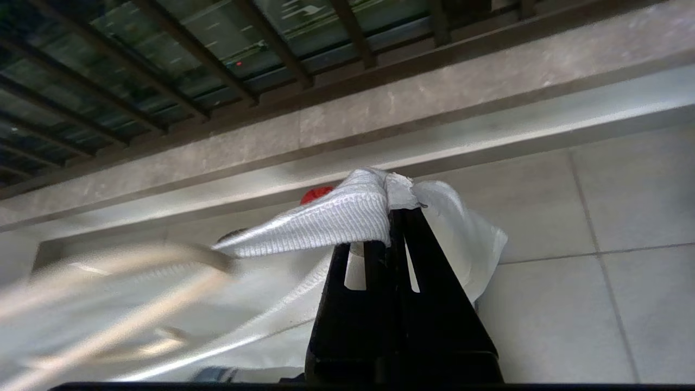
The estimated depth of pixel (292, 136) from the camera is 71.5cm.
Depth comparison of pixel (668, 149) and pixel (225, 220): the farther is pixel (225, 220).
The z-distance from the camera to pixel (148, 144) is 81.3cm.
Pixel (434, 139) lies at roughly 73.8cm from the camera.
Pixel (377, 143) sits 74.4cm from the camera.
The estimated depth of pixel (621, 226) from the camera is 68.2cm.
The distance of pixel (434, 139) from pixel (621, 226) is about 39.9cm.
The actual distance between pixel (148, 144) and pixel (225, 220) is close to 34.4cm.
